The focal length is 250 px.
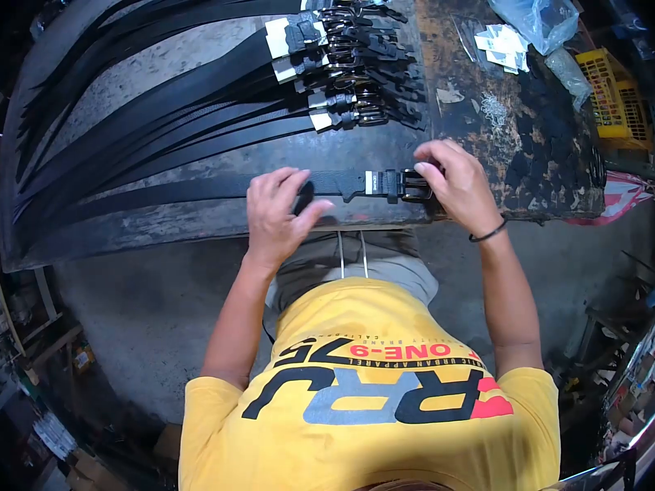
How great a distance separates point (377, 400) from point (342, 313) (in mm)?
162

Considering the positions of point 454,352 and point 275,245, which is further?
point 275,245

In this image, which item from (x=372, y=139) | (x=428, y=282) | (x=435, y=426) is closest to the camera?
(x=435, y=426)

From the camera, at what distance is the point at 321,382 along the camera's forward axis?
7.89 inches

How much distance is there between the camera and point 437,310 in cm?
143.9

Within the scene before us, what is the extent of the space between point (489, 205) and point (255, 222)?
0.29 m

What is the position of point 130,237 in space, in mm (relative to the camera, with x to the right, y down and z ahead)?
(-392, -18, 386)

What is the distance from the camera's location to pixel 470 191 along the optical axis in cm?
24.4

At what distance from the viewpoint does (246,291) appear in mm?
331

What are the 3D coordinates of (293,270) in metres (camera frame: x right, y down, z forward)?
(-0.073, 0.054, 0.537)

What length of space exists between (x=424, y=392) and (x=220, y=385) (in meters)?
0.23

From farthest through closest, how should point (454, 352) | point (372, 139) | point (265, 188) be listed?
point (372, 139) > point (265, 188) > point (454, 352)

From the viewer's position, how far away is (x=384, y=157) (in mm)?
365

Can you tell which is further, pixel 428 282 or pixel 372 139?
pixel 428 282

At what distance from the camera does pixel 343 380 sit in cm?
20.2

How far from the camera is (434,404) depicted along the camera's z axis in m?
0.17

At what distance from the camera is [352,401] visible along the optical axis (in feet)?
0.60

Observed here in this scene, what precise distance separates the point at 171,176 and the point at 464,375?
1.668 feet

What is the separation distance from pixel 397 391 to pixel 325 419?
0.07 metres

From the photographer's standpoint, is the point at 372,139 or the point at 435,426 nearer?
the point at 435,426

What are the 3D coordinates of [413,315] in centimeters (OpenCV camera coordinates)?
(11.2, 9.2, 30.6)

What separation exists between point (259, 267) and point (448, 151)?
0.925 feet

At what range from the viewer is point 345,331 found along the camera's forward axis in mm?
278
